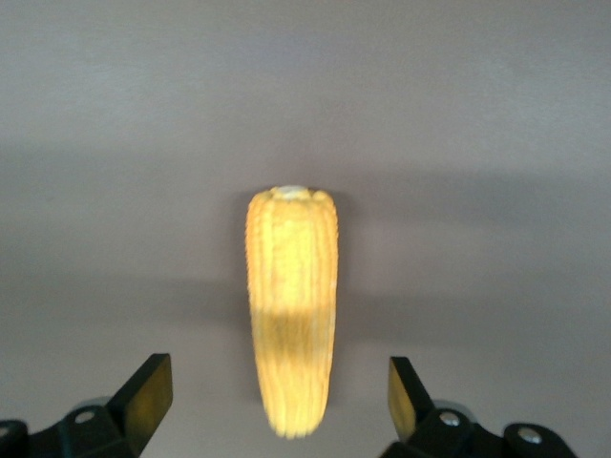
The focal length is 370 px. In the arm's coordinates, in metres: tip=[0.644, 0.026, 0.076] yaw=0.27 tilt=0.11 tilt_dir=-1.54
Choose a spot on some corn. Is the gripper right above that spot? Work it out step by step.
Corn: pixel (291, 219)
Where the gripper would land: (289, 324)
Gap right in the image: about 0.003 m
Gap up in the image: about 0.058 m
Image right, in the arm's axes = (cos(yaw), sin(yaw)) = (cos(0.27), sin(0.27)) = (0.964, 0.267)
Image up, in the arm's axes = (-sin(yaw), cos(yaw)) = (-0.267, 0.964)
Move = gap right * image right + gap up * image up = 0.003 * (0.964, 0.267) + 0.058 * (-0.267, 0.964) = (-0.013, 0.057) m
Target = tip + move = (0.644, 0.026) + (-0.013, 0.057) = (0.631, 0.083) m
Length of the move = sqrt((-0.013)^2 + 0.057^2) = 0.058 m
Lined up (within 0.02 m)? 0.058 >= 0.02, so no
